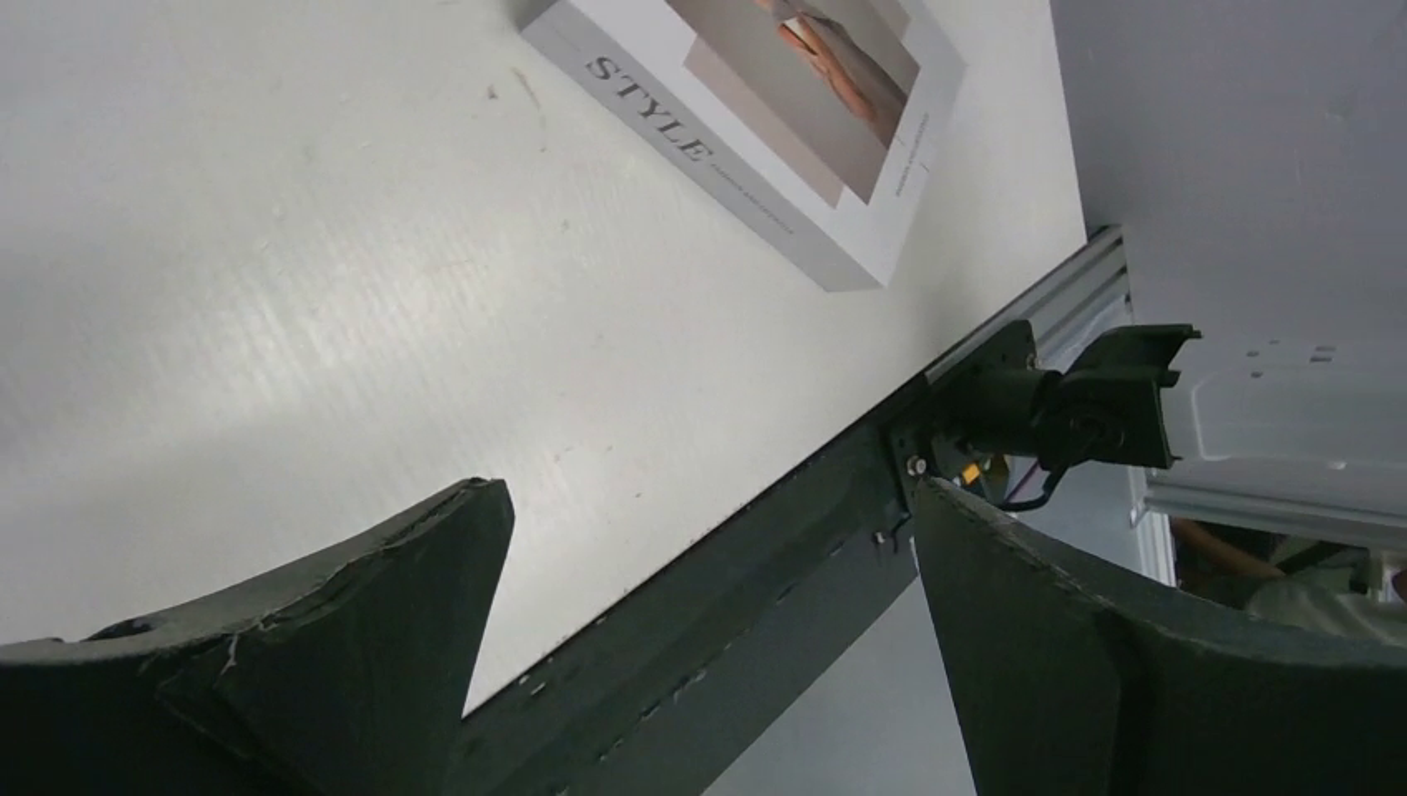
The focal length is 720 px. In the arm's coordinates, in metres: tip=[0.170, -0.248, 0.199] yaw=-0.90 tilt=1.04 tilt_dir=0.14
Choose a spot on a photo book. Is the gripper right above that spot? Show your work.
Photo book: at (788, 95)
Where the gripper would land: (418, 439)
Gap right in the image ≈ 0.161 m
Gap up in the image ≈ 0.162 m
Image right, in the arm's axes = (cos(yaw), sin(yaw)) = (cos(-0.90), sin(-0.90)) = (0.622, -0.783)
Image up, in the arm's axes = (-sin(yaw), cos(yaw)) = (0.783, 0.622)
Move = gap right × image right + gap up × image up = 0.161 × (0.622, -0.783) + 0.162 × (0.783, 0.622) = (0.227, -0.025) m
New position = tip + move = (0.170, -0.248) + (0.227, -0.025) = (0.397, -0.273) m
Distance to move = √(0.227² + (-0.025)²) = 0.228 m
Lined up (within 0.02 m)? 0.228 ≥ 0.02, so no
